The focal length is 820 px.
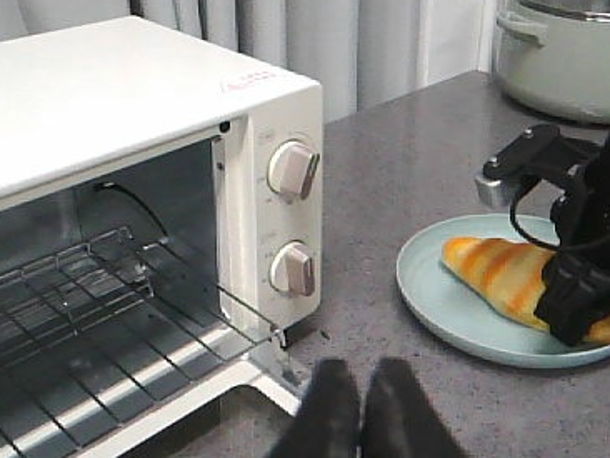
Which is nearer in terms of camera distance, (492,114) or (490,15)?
(492,114)

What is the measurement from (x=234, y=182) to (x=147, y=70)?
0.306ft

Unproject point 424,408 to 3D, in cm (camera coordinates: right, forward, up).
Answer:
(1.4, 9.6, -2.1)

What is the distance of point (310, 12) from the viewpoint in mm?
898

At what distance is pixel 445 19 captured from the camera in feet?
3.467

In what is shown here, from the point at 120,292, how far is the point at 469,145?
1.476 feet

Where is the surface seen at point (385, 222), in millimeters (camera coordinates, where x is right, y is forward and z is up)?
(74, 750, 6)

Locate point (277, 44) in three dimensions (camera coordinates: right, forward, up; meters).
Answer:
(-0.030, 0.881, 0.200)

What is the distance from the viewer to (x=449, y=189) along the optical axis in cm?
80.2

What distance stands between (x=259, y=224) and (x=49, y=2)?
1.080 feet

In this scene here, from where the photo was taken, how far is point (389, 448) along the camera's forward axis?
8.8 cm

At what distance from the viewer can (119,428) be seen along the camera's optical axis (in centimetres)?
48.0

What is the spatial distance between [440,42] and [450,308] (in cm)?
54.2

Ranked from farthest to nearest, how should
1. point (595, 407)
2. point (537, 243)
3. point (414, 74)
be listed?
1. point (414, 74)
2. point (537, 243)
3. point (595, 407)

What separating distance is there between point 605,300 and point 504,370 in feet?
0.286

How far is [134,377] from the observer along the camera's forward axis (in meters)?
0.512

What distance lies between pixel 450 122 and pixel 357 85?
0.139m

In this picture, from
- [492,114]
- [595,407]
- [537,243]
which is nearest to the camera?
[595,407]

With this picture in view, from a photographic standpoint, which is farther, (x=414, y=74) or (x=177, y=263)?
(x=414, y=74)

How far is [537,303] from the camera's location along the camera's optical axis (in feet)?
1.951

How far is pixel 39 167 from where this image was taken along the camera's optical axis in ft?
1.304

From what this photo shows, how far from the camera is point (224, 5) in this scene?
0.824m

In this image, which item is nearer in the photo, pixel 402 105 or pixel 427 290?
pixel 427 290
